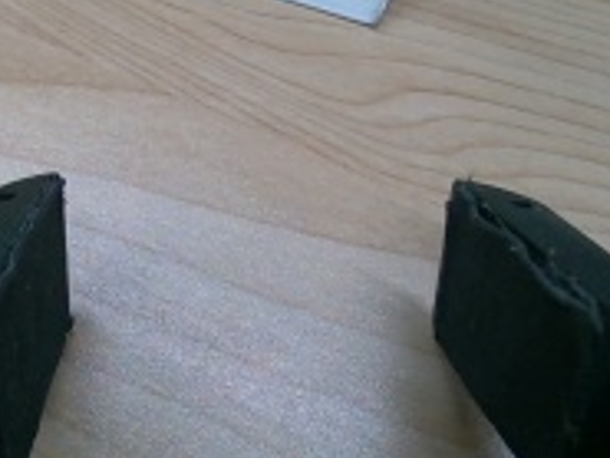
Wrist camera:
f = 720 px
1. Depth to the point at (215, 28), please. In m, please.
Looks like 0.146 m.
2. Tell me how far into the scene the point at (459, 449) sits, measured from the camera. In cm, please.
Close to 10.3 cm.
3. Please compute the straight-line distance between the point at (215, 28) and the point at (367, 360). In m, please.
roughly 0.076 m
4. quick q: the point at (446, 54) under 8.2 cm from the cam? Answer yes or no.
no
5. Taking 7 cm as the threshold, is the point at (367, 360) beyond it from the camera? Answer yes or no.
yes
